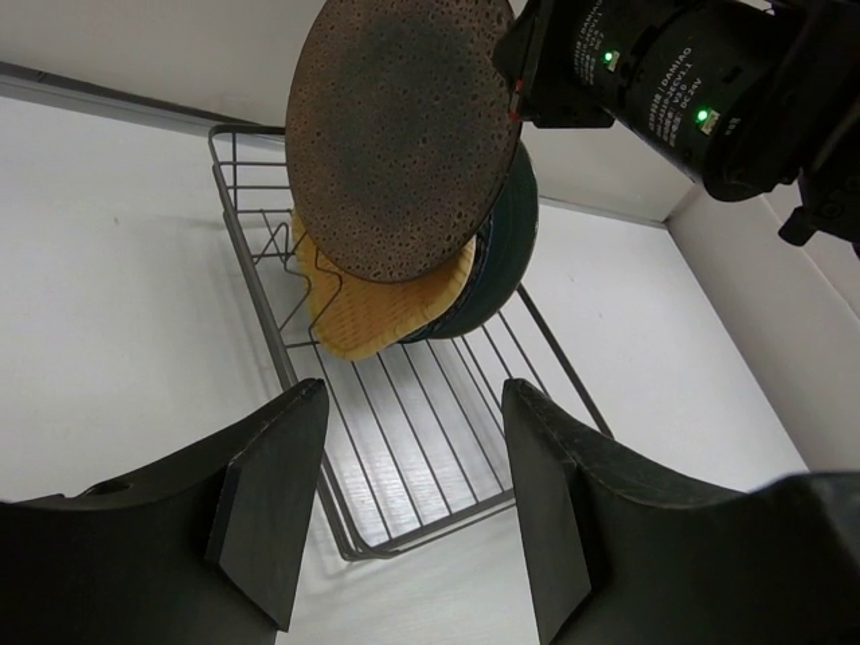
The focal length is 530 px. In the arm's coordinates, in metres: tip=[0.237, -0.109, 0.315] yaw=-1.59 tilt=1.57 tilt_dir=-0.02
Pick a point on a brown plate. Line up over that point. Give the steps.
Brown plate: at (401, 131)
Where the gripper would land: (256, 604)
Error right in the picture ≈ 0.016 m
Error up in the picture ≈ 0.280 m
Picture right, in the arm's axes = (cos(yaw), sin(yaw)) = (cos(-1.59), sin(-1.59)) = (-0.019, -1.000)
Picture up, in the arm's axes = (-sin(yaw), cos(yaw)) = (1.000, -0.019)
Move = error right × picture right + error up × picture up = 0.016 × (-0.019, -1.000) + 0.280 × (1.000, -0.019) = (0.280, -0.021) m
Target = tip + move = (0.237, -0.109) + (0.280, -0.021) = (0.517, -0.130) m
Distance to move = √(0.280² + (-0.021)²) = 0.281 m
Already lined up (within 0.02 m)? 0.281 ≥ 0.02, so no
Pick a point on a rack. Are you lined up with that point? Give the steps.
Rack: at (417, 470)
Where the gripper would land: (256, 604)
Error right in the picture ≈ 0.120 m
Error up in the picture ≈ 0.121 m
Picture right, in the arm's axes = (cos(yaw), sin(yaw)) = (cos(-1.59), sin(-1.59)) = (-0.019, -1.000)
Picture up, in the arm's axes = (-sin(yaw), cos(yaw)) = (1.000, -0.019)
Move = error right × picture right + error up × picture up = 0.120 × (-0.019, -1.000) + 0.121 × (1.000, -0.019) = (0.119, -0.122) m
Target = tip + move = (0.237, -0.109) + (0.119, -0.122) = (0.356, -0.231) m
Distance to move = √(0.119² + (-0.122)²) = 0.170 m
Lined up (within 0.02 m)? 0.170 ≥ 0.02, so no
